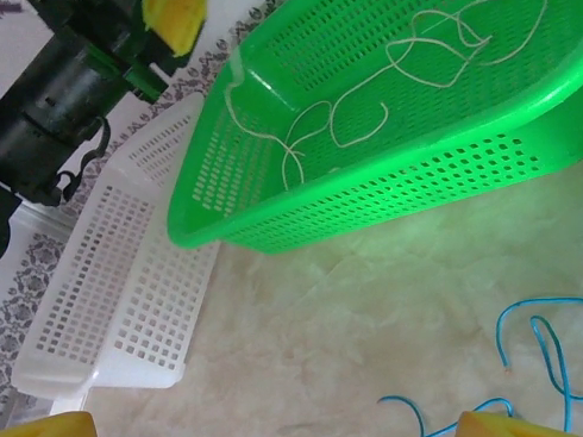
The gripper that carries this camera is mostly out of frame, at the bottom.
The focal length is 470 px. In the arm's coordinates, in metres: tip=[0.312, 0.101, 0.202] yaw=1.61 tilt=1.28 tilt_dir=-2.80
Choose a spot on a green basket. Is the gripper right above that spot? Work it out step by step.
Green basket: pixel (524, 117)
Going straight down, the gripper lands: below the image
Error right in the image ~ 0.063 m
Error up in the image ~ 0.147 m
Image right, in the arm's axes = (cos(yaw), sin(yaw)) = (cos(1.61), sin(1.61)) = (-0.039, 0.999)
Image up, in the arm's axes = (-sin(yaw), cos(yaw)) = (-0.999, -0.039)
Move = error right * image right + error up * image up = 0.063 * (-0.039, 0.999) + 0.147 * (-0.999, -0.039) = (-0.149, 0.057) m
Target = tip + move = (0.312, 0.101) + (-0.149, 0.057) = (0.163, 0.158) m
Distance to move = sqrt((-0.149)**2 + 0.057**2) = 0.160 m
Lined up (within 0.02 m)? 0.160 >= 0.02, so no
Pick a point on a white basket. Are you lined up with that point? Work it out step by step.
White basket: pixel (116, 318)
Going straight down, the gripper lands: below the image
Error right in the image ~ -0.274 m
Error up in the image ~ 0.192 m
Image right, in the arm's axes = (cos(yaw), sin(yaw)) = (cos(1.61), sin(1.61)) = (-0.039, 0.999)
Image up, in the arm's axes = (-sin(yaw), cos(yaw)) = (-0.999, -0.039)
Move = error right * image right + error up * image up = -0.274 * (-0.039, 0.999) + 0.192 * (-0.999, -0.039) = (-0.181, -0.281) m
Target = tip + move = (0.312, 0.101) + (-0.181, -0.281) = (0.131, -0.180) m
Distance to move = sqrt((-0.181)**2 + (-0.281)**2) = 0.334 m
Lined up (within 0.02 m)? 0.334 >= 0.02, so no
